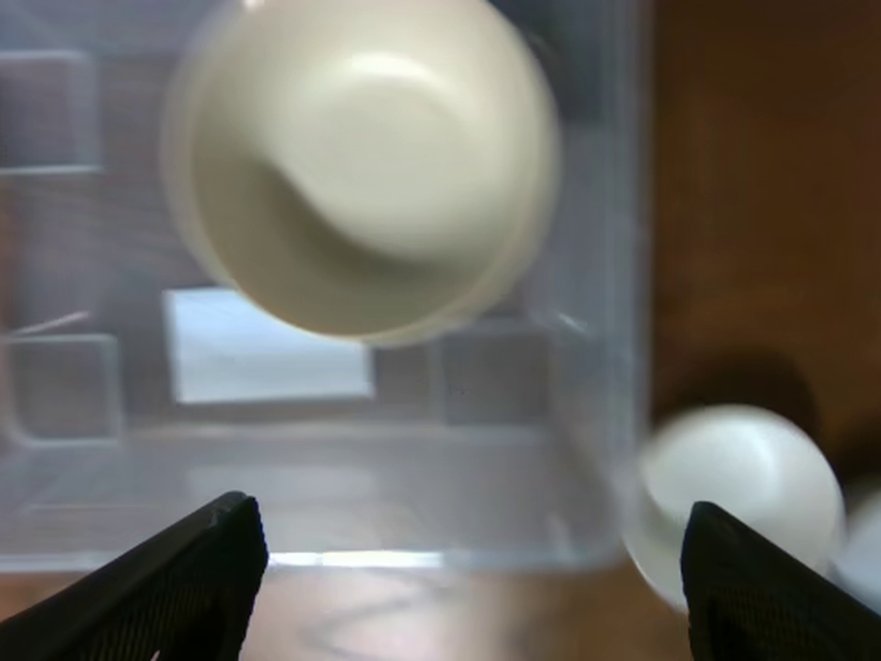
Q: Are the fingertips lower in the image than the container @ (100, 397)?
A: yep
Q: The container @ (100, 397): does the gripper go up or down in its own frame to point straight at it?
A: down
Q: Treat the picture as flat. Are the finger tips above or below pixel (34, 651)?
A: above
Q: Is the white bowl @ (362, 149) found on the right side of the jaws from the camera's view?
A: nope
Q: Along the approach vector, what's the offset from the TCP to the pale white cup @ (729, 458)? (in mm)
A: around 234 mm
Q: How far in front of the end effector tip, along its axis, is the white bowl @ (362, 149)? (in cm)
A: around 26.0 cm
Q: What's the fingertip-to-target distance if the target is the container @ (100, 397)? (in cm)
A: around 36.8 cm
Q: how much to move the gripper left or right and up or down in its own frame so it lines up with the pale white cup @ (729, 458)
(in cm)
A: 16.5 cm right; 15.8 cm down
